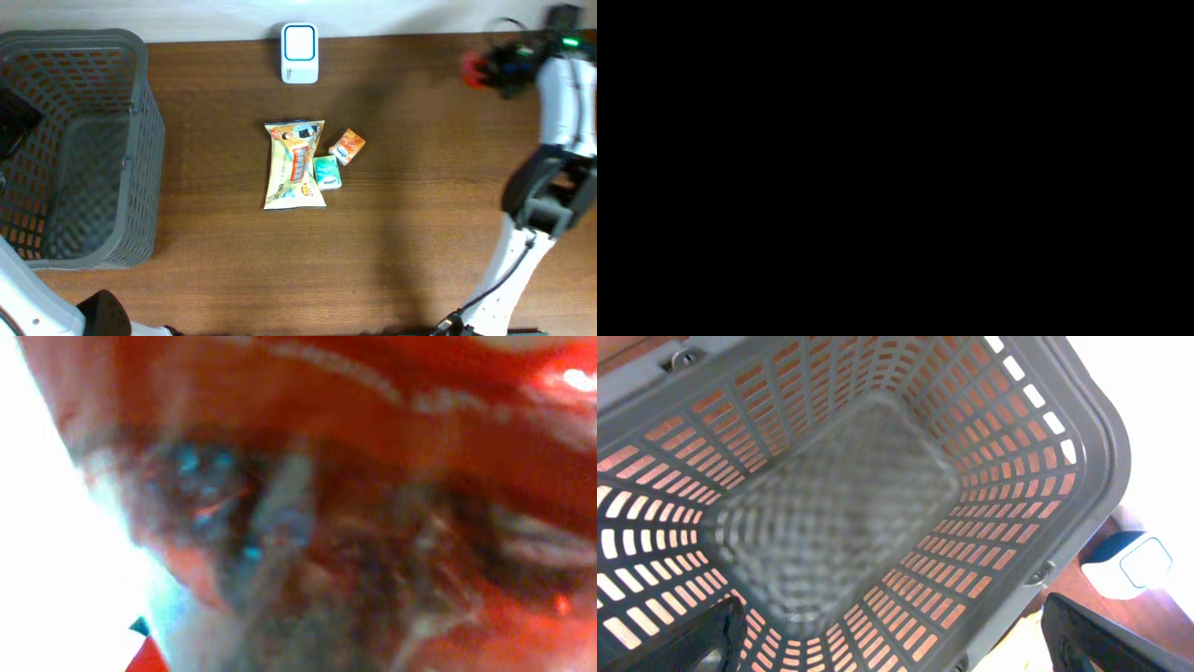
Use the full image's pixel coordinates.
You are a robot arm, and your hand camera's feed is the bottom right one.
For the scanner at pixel <1144, 560> and the grey basket at pixel <1082, 457>, how much farther from the camera is the first? Reply in plain English. -> Measured from the camera, the scanner at pixel <1144, 560> sits behind the grey basket at pixel <1082, 457> by 25 cm.
What is the true 3D distance from the scanner at pixel <1144, 560> to the grey basket at pixel <1082, 457>? Reply in plain English. -> distance from the scanner at pixel <1144, 560> to the grey basket at pixel <1082, 457> is roughly 40 cm
Report the depth value at the point at <932, 467>. Reply in plain English. -> From the viewpoint of this photo, the point at <932, 467> is 50 cm away.
how far away is the point at <711, 610> from the camera in this shot
Reply in plain English. -> The z-distance from the camera to the point at <711, 610> is 8 cm.
How much farther away does the point at <981, 469> sit than the point at <651, 474>? Reply in plain English. -> Compared with the point at <651, 474>, the point at <981, 469> is farther from the lens by 19 cm.
Farther one, the point at <874, 383> or the point at <1093, 547>? Reply in plain English. -> Looking at the point at <874, 383> and the point at <1093, 547>, the one further back is the point at <1093, 547>.
What's the camera's distance to the point at <773, 449>? Reply in plain English. -> In this image, the depth of the point at <773, 449> is roughly 40 cm.
I'd like to know the distance between the point at <1093, 547> and the point at <651, 474>. Reply in plain English. -> The actual distance between the point at <1093, 547> and the point at <651, 474> is close to 71 cm.
